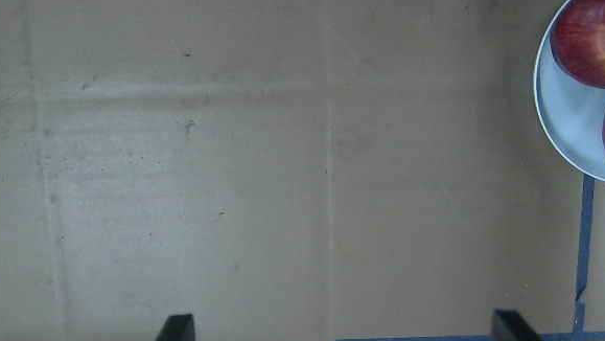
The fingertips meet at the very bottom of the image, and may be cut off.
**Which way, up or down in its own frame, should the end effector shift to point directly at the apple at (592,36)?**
up

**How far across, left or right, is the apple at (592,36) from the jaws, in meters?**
right by 0.191

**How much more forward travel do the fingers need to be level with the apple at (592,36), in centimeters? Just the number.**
19.7

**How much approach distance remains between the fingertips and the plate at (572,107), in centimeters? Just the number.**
26.2

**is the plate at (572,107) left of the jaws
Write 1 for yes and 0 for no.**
0

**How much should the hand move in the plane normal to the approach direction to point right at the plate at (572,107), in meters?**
right by 0.214 / up by 0.068

